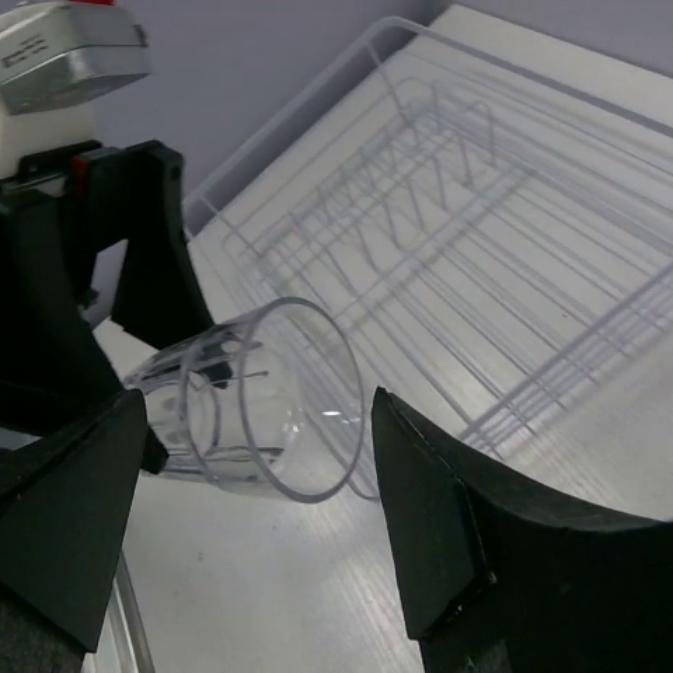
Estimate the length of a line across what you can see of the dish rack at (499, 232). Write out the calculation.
Physical size: about 35.6 cm
Edge pixels: (369, 382), (549, 81)
Apparent size = sqrt((549 - 369)^2 + (382 - 81)^2) = 351 px
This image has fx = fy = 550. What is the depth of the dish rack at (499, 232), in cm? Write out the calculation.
Distance = focal length * physical size / apparent size = 550 * 35.6 / 351 = 55.8 cm
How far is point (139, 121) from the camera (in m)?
0.667
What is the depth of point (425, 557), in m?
0.095
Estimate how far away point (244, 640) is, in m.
0.462
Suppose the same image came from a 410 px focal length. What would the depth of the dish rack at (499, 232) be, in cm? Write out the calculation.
Distance = focal length * physical size / apparent size = 410 * 35.6 / 351 = 41.6 cm
